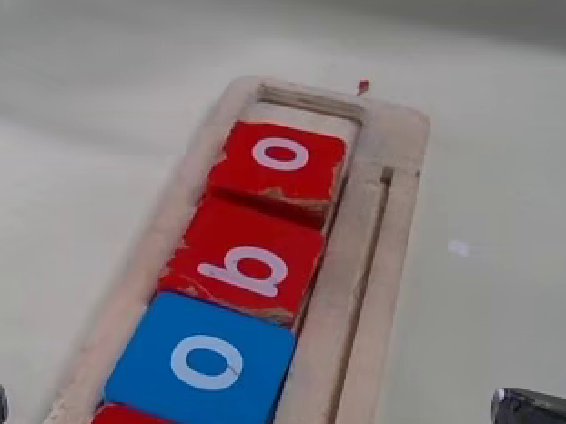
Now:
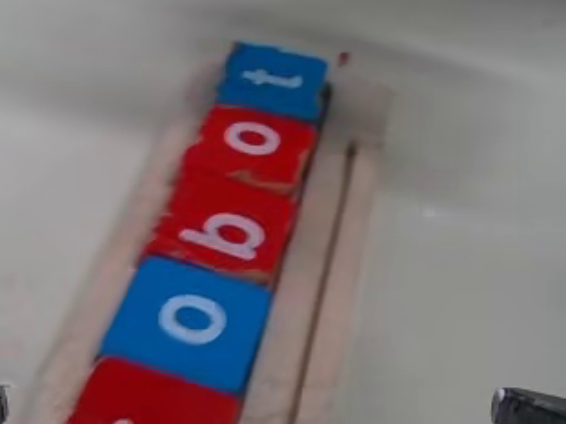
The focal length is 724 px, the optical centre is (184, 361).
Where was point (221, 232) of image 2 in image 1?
[241, 266]
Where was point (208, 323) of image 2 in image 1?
[224, 366]
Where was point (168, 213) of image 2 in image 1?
[184, 245]
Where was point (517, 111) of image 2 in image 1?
[564, 138]
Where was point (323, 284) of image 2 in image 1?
[352, 324]
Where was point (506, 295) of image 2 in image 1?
[558, 337]
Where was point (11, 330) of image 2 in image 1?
[9, 372]
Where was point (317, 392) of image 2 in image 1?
out of view
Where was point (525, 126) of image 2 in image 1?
out of view
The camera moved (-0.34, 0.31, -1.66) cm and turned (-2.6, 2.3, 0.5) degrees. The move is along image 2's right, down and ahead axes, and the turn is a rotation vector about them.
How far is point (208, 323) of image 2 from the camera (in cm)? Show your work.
Match in image 1: (224, 366)
Lens distortion: small
With the camera's turn undone = (224, 366) rotated by (2.6, -2.3, -0.5) degrees = (195, 333)
Shift in x = 195 - 208 = -13 px
Pixels from centre = 195 - 184 = 11 px
Depth = (focal length * move right - pixels from centre * move ahead) / shift = (724 * (-0.34) - 11 * (-1.66)) / (-13) = (-246.16 - (-18.26)) / (-13) = -227.9 / (-13) = 17.5 cm
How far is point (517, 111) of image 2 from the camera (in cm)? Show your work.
Match in image 1: (564, 138)
Lens distortion: too large to triangulate
Estimated depth ~ 24.0 cm
